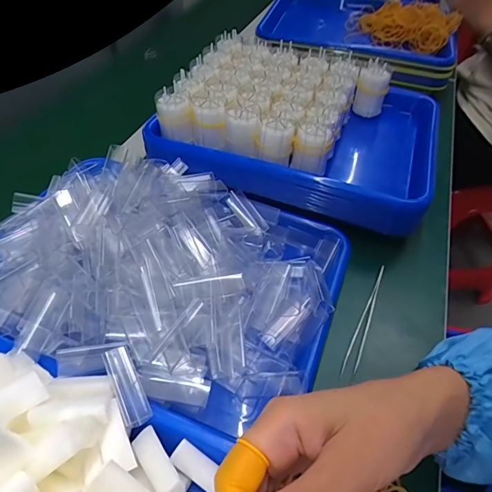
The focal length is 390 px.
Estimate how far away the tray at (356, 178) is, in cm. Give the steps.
Edges: (146, 122), (431, 203)
Physical size across the line of sight ~ 37.4 cm
Size in the image = sqrt((431 - 146)**2 + (203 - 122)**2) = 296 px
Distance = focal length * physical size / size in the image = 390 * 37.4 / 296 = 49.3 cm
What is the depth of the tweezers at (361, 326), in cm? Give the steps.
Edges: (384, 267), (346, 381)
Physical size across the line of sight ~ 11.6 cm
Size in the image = sqrt((384 - 346)**2 + (381 - 267)**2) = 120 px
Distance = focal length * physical size / size in the image = 390 * 11.6 / 120 = 37.7 cm
